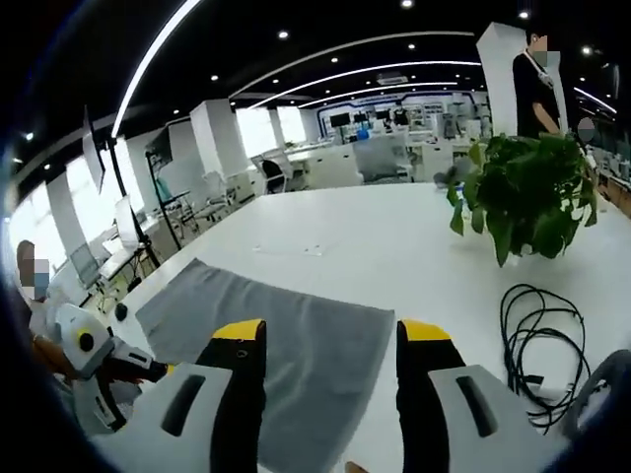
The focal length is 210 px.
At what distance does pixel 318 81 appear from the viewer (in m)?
4.493

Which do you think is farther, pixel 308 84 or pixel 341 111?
pixel 341 111

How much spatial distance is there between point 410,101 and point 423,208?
20.744 ft

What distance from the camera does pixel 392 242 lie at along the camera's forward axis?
0.546 m

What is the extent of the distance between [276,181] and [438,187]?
224.4 centimetres

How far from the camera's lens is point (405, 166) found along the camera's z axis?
2.185 meters

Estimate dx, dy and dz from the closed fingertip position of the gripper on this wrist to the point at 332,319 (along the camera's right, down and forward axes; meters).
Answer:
(0.001, 0.113, 0.234)

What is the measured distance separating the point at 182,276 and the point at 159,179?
161.7cm

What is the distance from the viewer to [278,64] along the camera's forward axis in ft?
10.448

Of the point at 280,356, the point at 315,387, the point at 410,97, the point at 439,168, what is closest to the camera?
the point at 315,387

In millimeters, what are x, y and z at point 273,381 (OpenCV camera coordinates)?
(-84, 244, 259)

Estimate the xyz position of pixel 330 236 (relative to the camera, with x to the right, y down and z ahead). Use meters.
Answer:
(0.014, 0.024, 0.649)

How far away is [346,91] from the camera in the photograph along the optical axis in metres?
5.501

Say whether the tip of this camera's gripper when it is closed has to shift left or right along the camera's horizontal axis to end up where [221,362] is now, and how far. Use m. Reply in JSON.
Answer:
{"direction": "left", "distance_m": 0.051}

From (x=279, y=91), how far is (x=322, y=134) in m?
2.028

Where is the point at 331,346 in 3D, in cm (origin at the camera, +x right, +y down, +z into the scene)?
(0.9, 19.6, 30.9)

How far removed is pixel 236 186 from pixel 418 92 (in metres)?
5.838

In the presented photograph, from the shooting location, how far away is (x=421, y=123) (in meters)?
4.948

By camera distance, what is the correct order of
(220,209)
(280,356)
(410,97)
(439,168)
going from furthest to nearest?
(410,97), (220,209), (439,168), (280,356)

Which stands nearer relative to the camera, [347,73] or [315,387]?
[315,387]

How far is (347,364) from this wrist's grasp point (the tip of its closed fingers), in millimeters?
213

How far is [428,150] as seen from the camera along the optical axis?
222.2 centimetres

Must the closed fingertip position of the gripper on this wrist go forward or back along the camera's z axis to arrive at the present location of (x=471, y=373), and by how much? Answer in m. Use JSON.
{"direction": "back", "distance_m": 0.080}

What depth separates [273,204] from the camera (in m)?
1.104

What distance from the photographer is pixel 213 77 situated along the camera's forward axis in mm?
2593

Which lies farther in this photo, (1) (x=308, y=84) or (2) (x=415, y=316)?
(1) (x=308, y=84)

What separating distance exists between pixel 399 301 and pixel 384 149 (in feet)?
7.444
